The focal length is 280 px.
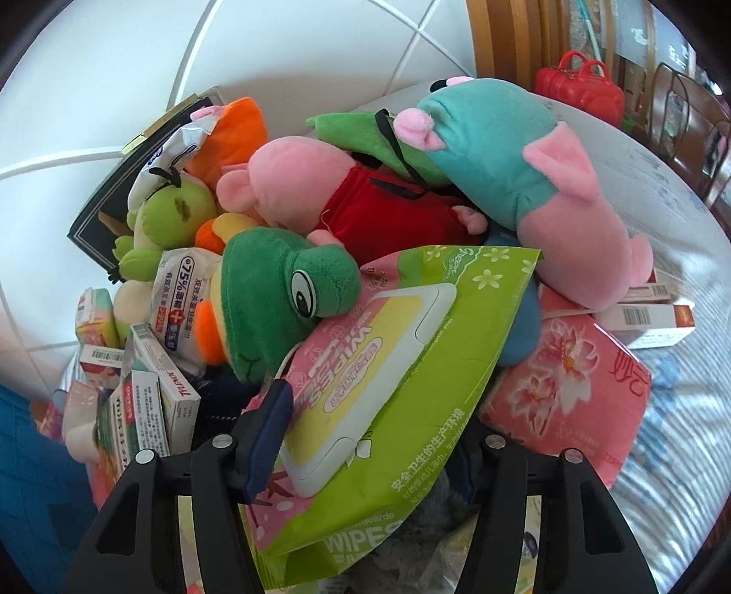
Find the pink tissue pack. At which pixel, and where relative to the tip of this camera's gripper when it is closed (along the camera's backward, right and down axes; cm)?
(567,393), offset (1.4, 11.1, 0.9)

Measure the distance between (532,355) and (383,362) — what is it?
88mm

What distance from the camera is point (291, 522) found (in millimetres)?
67

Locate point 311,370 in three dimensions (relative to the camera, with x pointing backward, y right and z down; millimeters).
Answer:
(-118, -21, 25)

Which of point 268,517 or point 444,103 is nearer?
point 268,517

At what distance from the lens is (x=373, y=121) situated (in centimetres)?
19.6

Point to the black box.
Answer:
(119, 192)

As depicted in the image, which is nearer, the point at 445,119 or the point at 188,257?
the point at 445,119

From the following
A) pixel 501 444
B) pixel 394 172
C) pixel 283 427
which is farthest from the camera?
pixel 394 172

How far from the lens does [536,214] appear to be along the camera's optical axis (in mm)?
122

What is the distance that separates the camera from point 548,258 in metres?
0.13

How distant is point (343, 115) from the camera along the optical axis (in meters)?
0.20

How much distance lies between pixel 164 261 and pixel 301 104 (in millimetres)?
433

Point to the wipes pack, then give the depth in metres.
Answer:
(393,379), 0.089 metres

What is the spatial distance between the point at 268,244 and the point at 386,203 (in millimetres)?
78

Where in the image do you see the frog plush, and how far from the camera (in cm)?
(283, 293), 13.7 cm

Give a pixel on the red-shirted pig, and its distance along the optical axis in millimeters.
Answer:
[357,197], 175 millimeters

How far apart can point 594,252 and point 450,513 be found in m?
0.14

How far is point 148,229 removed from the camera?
187 millimetres

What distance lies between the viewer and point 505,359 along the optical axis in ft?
0.42

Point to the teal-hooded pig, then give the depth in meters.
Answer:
(526, 178), 0.116 meters

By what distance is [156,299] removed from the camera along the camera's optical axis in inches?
7.07

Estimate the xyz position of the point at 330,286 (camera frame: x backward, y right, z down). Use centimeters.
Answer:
(-13.1, -1.4, -1.2)
